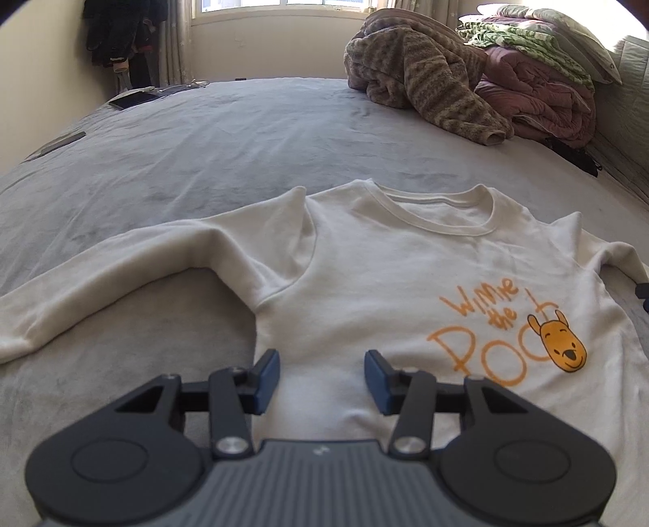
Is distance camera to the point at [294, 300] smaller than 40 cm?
yep
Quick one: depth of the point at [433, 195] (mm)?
308 mm or so.
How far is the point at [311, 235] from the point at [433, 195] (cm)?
They're about 16.3 cm apart.
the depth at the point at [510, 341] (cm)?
About 17.8 cm from the camera.
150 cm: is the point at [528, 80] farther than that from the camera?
nope
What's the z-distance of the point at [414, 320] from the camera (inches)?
The point at [414, 320] sits about 7.3 in away.
